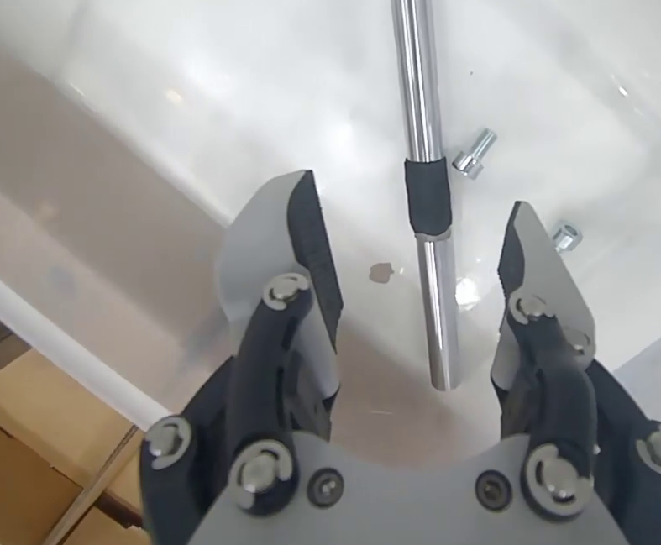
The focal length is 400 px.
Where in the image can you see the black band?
[429,196]

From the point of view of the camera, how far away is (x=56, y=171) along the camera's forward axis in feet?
0.553

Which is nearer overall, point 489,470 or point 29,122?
point 489,470

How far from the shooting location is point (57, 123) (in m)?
0.183

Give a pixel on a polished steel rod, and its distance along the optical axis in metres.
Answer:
(416, 98), 0.156 metres

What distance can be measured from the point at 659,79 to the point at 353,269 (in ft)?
0.523

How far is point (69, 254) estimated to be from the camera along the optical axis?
0.501 ft

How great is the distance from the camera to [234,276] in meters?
0.106

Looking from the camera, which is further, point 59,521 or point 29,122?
point 59,521

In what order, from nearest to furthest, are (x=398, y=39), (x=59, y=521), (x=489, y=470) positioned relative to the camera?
(x=489, y=470) → (x=398, y=39) → (x=59, y=521)

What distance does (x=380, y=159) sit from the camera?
0.588ft

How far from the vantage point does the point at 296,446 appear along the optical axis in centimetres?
7.1

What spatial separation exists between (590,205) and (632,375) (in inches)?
3.94

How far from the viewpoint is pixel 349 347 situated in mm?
223

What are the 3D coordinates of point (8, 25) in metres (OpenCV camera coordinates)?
(-0.155, -0.116, 0.188)

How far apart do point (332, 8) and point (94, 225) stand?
0.128 metres

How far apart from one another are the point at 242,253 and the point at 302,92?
0.099 metres

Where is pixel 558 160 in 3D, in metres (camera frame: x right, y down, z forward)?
(0.098, -0.047, 0.156)

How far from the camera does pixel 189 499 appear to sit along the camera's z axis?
0.242 ft
